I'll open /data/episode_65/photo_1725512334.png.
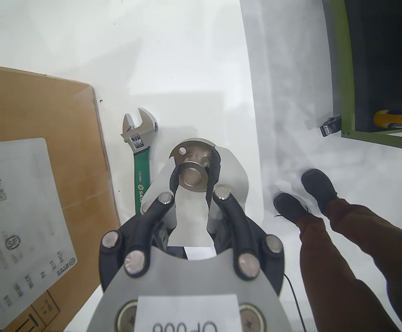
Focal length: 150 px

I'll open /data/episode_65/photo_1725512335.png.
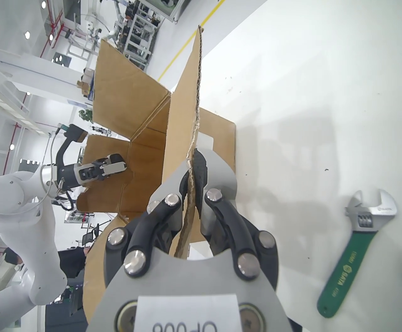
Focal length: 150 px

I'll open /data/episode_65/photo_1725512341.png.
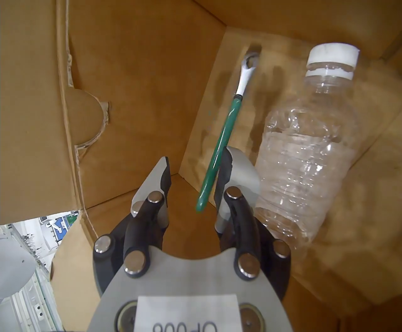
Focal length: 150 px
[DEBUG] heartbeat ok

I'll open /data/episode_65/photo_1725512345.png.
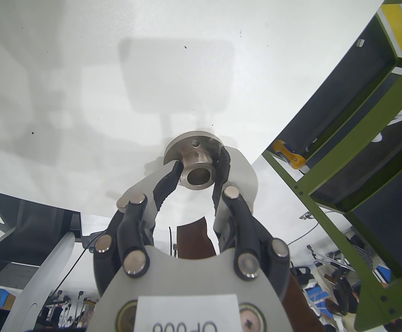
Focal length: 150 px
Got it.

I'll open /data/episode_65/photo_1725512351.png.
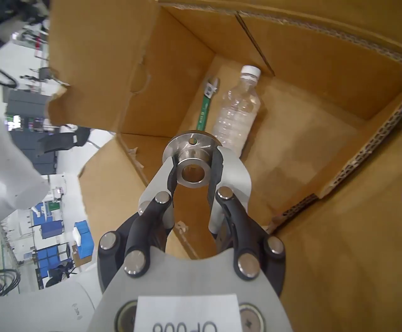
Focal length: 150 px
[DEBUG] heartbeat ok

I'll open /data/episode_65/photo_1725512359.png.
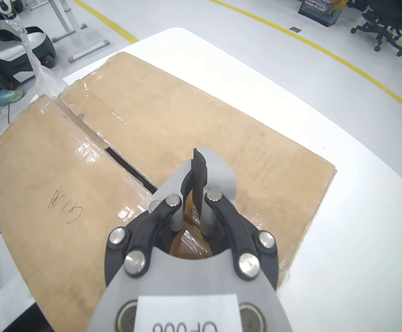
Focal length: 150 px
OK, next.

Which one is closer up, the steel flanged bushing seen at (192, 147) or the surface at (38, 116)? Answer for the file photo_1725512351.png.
steel flanged bushing seen at (192, 147)

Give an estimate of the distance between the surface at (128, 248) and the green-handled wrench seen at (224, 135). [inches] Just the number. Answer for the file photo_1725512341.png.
5

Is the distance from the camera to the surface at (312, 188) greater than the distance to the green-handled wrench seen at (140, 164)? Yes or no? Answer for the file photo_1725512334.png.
yes

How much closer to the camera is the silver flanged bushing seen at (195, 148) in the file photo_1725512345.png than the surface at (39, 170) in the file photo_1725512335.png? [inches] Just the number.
8

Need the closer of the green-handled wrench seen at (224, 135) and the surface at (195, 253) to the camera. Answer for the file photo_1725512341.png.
green-handled wrench seen at (224, 135)

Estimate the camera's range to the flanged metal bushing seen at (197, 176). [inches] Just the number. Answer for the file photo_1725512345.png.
5

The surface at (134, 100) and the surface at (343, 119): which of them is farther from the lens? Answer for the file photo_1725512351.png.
surface at (134, 100)

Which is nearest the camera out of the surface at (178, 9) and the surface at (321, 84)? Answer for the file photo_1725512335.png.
surface at (321, 84)

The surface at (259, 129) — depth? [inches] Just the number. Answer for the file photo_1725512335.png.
11

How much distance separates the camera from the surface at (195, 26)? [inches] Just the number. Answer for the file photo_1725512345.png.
3

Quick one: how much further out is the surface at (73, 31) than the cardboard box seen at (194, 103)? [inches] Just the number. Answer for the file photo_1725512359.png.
64

